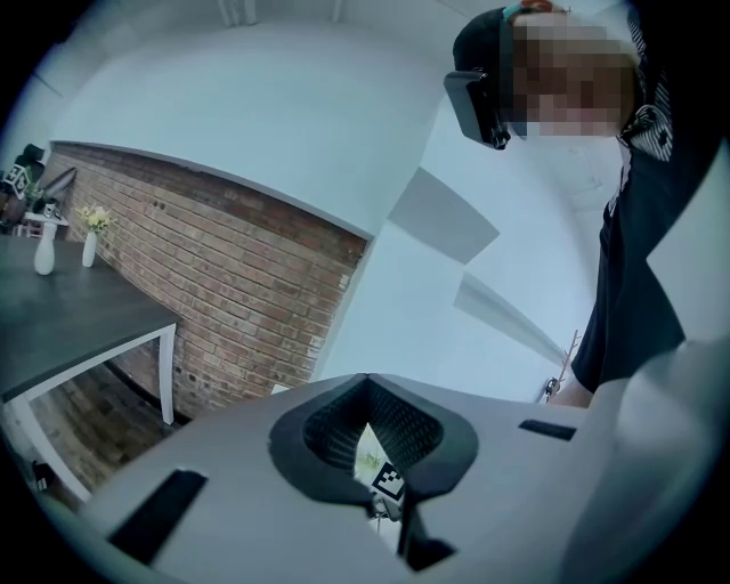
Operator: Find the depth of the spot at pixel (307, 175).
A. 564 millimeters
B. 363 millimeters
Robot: A.
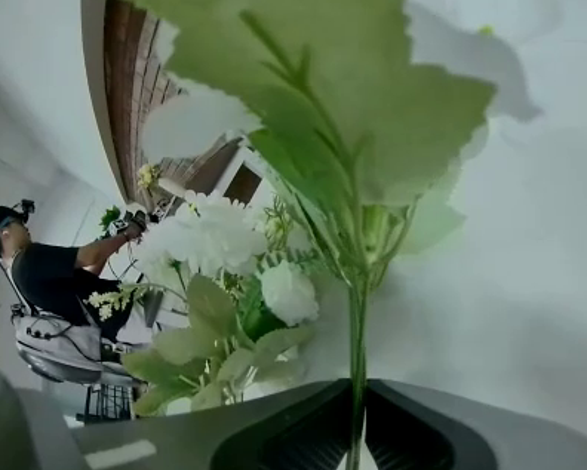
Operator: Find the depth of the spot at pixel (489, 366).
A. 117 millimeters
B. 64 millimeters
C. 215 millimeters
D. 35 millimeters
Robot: B.
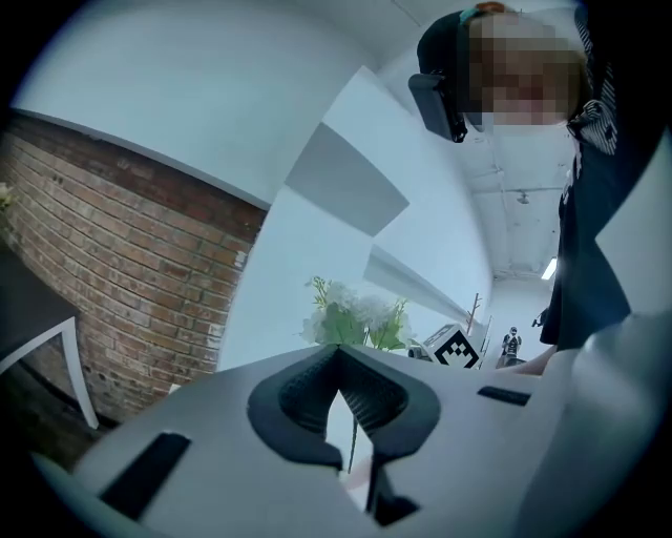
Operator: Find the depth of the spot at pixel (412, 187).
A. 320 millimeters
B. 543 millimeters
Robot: B.
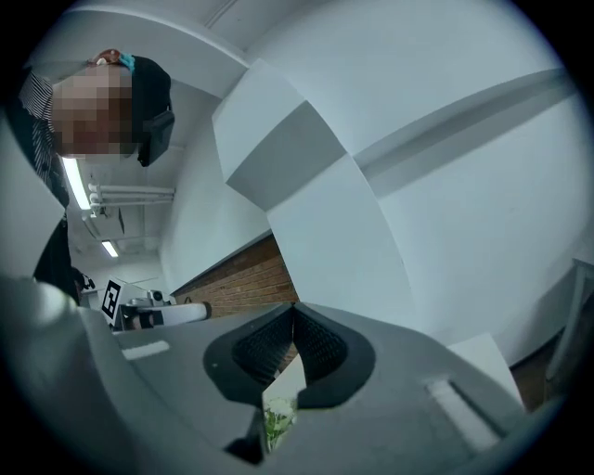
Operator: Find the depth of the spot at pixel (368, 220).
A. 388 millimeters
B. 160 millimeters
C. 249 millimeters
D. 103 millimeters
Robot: A.
